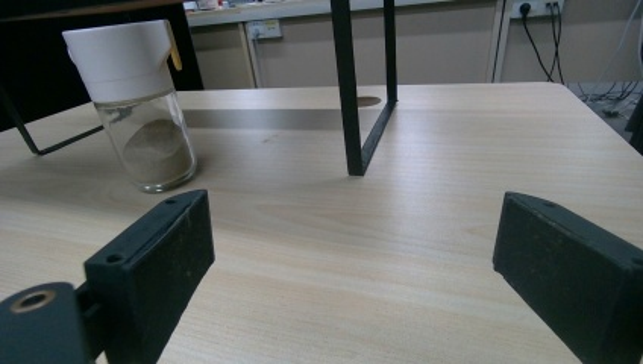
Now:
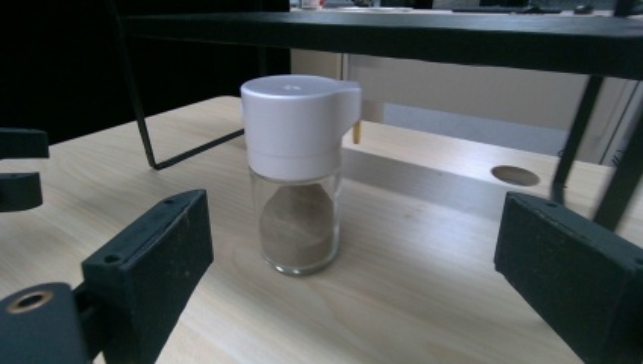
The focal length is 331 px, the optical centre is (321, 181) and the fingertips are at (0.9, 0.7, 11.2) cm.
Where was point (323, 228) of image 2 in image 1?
[174, 145]
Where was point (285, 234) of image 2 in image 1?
[142, 156]
